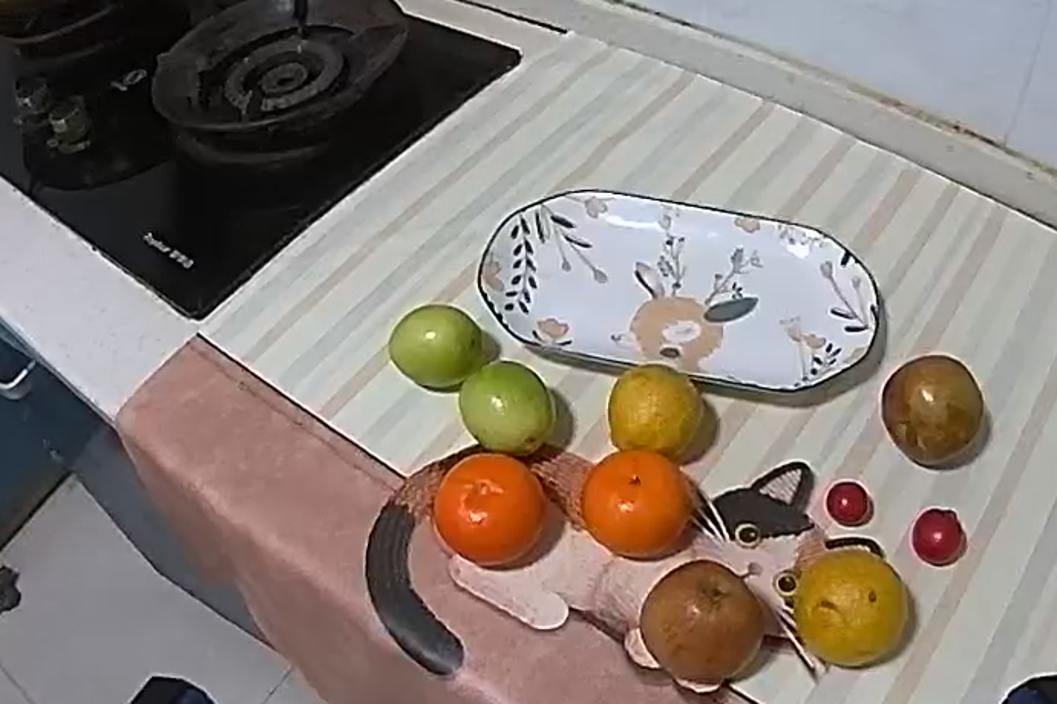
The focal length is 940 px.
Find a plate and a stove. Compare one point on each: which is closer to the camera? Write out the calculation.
Plate: at (602, 276), depth ~ 67.8 cm
Stove: at (313, 83), depth ~ 81.3 cm
Depths: 67.8 < 81.3
Answer: plate
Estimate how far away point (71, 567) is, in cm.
140.6
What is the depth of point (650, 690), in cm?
50.5
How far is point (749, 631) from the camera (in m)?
0.48
